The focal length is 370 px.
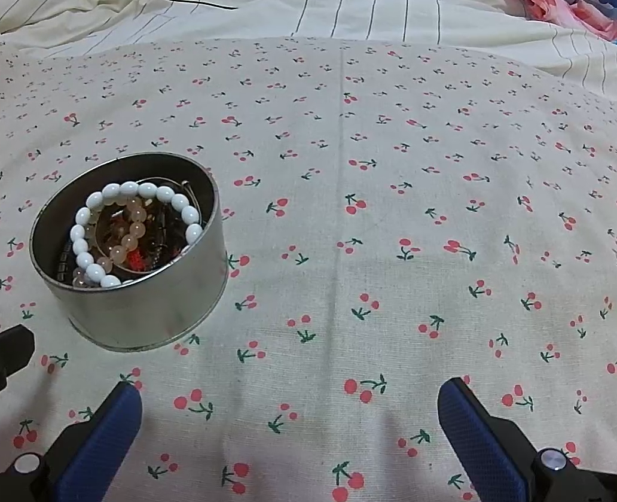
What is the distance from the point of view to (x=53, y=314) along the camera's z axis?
0.16m

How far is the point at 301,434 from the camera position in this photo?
0.14 metres

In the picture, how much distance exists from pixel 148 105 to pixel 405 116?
238mm

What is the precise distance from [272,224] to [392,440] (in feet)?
0.43

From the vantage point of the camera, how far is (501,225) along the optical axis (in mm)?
199

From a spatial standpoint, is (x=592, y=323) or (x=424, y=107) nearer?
(x=592, y=323)

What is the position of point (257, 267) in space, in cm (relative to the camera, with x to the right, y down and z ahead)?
(-2.6, 0.9, 18.8)

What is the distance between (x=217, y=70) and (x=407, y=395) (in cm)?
36.0

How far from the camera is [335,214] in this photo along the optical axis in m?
0.21

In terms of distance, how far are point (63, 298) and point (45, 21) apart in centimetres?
73.9

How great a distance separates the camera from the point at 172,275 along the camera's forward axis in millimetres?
142

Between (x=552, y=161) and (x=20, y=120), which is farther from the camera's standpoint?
(x=20, y=120)

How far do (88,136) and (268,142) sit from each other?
6.69 inches

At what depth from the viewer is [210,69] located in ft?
1.18

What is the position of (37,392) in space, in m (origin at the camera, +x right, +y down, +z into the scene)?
(-0.134, 0.067, 0.136)

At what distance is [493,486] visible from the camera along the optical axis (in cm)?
6.6

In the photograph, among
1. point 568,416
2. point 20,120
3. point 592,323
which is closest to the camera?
point 568,416

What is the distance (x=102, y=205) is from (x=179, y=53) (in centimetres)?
36.0

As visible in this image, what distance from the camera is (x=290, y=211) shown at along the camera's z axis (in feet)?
0.70

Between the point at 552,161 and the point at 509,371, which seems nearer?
the point at 509,371

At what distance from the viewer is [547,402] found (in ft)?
0.46

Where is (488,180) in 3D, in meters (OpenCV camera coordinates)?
(0.124, -0.050, 0.230)

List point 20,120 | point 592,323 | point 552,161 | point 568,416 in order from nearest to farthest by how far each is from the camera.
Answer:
point 568,416 → point 592,323 → point 552,161 → point 20,120
